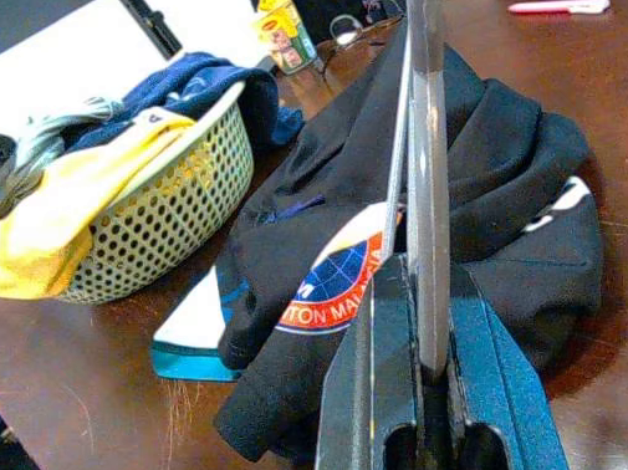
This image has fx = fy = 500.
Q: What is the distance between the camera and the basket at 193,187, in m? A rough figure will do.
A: About 0.40m from the camera.
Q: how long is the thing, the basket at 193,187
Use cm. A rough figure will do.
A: Looks like 20cm.
